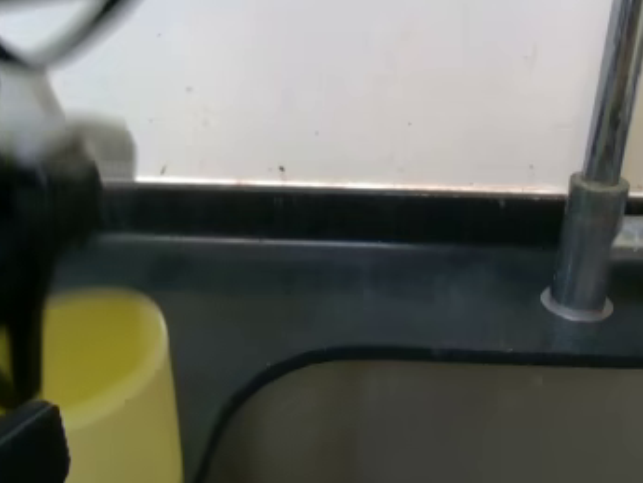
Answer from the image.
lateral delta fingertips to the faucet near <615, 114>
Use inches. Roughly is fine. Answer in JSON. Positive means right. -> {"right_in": 6}
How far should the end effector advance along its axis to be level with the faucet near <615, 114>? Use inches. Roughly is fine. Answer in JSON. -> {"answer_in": 11}
